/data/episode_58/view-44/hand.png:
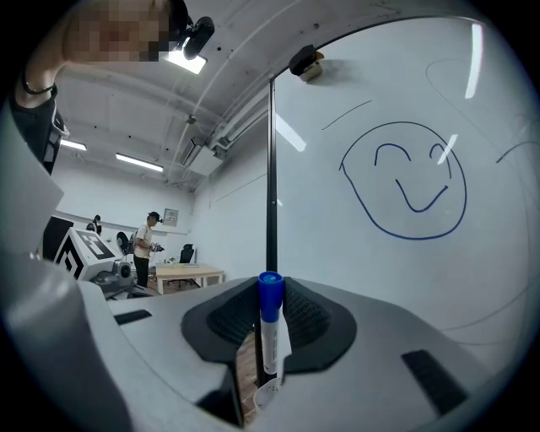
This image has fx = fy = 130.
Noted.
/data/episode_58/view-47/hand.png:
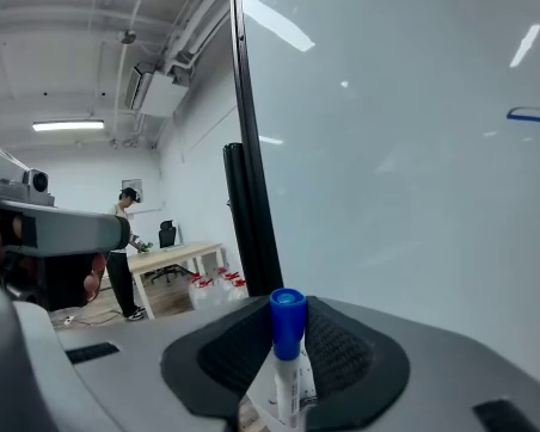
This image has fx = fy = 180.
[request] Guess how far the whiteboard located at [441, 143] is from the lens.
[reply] Depth: 5.5 centimeters.
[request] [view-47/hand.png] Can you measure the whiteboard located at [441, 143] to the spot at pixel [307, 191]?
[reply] It comes to 7.9 centimeters.
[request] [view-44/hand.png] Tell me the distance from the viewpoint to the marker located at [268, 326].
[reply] Approximately 9.7 centimeters.
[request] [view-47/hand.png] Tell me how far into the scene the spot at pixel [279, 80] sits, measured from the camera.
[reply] Looks like 11.3 centimeters.
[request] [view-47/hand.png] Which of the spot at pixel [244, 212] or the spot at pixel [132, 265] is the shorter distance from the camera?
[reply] The spot at pixel [244, 212], I think.
